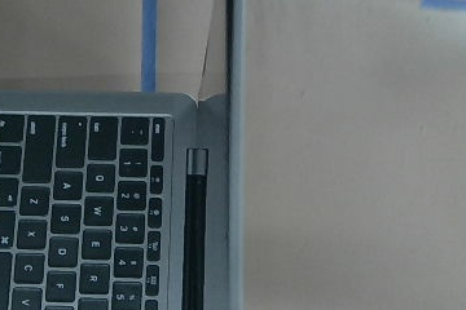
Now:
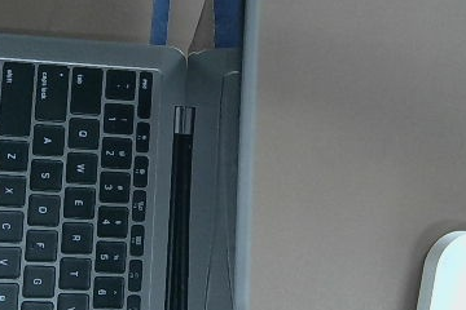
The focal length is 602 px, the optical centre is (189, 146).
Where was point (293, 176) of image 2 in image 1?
out of view
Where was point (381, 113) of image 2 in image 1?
[359, 298]
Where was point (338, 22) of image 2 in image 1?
[312, 217]
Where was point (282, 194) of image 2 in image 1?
out of view
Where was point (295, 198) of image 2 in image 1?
out of view
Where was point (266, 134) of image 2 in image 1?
out of view
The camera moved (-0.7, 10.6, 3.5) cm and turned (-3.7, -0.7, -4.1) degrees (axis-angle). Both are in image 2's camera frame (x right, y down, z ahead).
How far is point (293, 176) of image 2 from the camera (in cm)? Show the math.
Same point in image 1: out of view, so can't triangulate
Depth ≈ 36.7 cm
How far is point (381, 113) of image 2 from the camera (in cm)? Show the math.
Same point in image 1: (359, 298)
Lens distortion: small
Without the rotation = (359, 298) rotated by (3.7, 0.7, 4.1) degrees = (355, 270)
Parallax in y = 270 - 113 = 157 px
Pixels from centre = 270 - 146 = 124 px
Depth = (focal length × move down - pixels from centre × move ahead) / parallax = (602 × 10.6 - 124 × 3.5) / 157 = (6381.2 - 434) / 157 = 5947.2 / 157 = 37.9 cm
